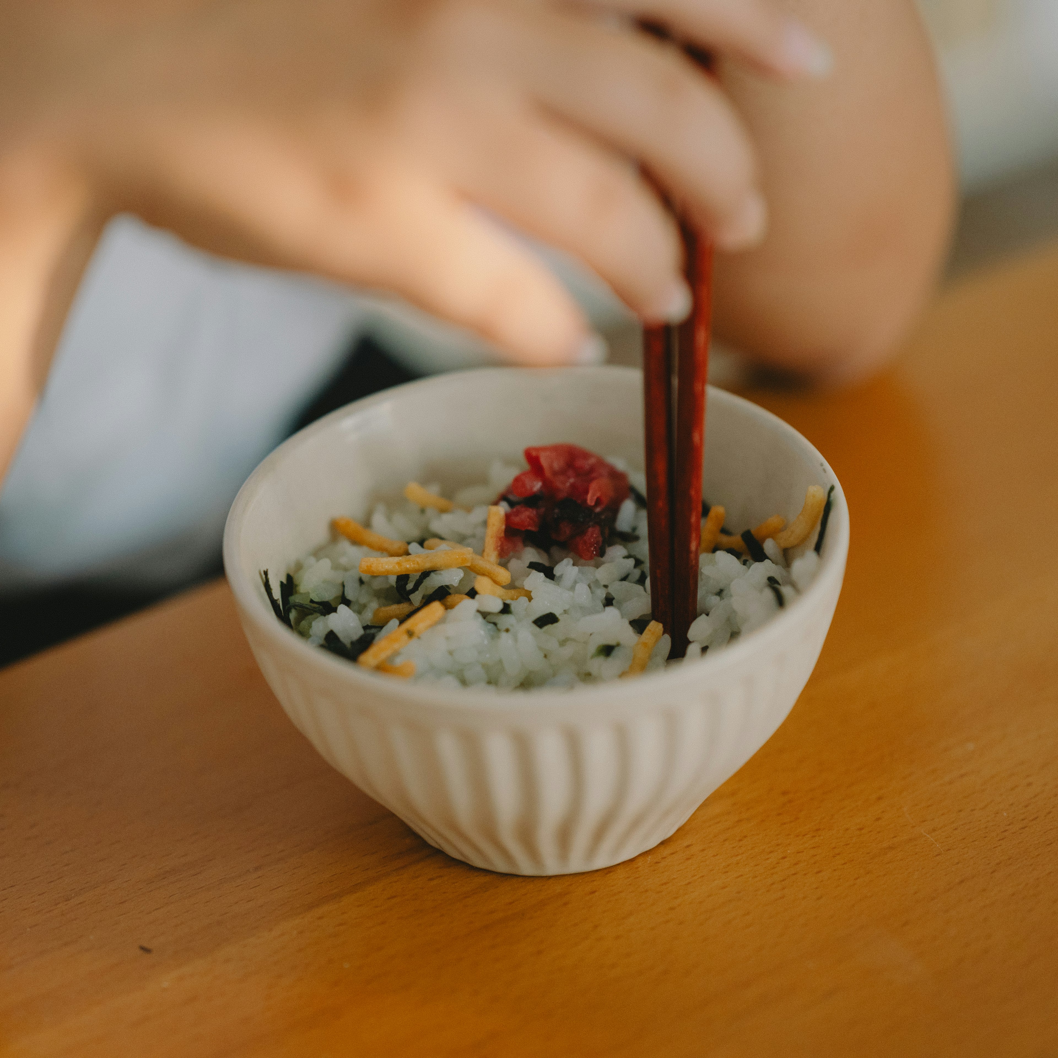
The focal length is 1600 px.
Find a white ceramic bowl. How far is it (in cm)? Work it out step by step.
Location: (529, 740)
Edge pixels: (229, 520), (783, 718)
Span in pixels = √((783 − 229)² + (718 − 520)²) = 588 px
True span ≈ 10.8 cm
Depth = focal length × true span ÷ span in pixels = 1600 × 10.8 ÷ 588 = 29.4 cm
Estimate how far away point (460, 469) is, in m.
0.37
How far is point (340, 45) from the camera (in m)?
0.27
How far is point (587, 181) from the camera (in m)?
0.27
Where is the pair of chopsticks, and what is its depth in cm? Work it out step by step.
Location: (677, 429)
Edge pixels: (672, 652), (688, 49)
Span in pixels = √((688 − 672)² + (652 − 49)²) = 603 px
True span ≈ 11.7 cm
Depth = focal length × true span ÷ span in pixels = 1600 × 11.7 ÷ 603 = 31.0 cm
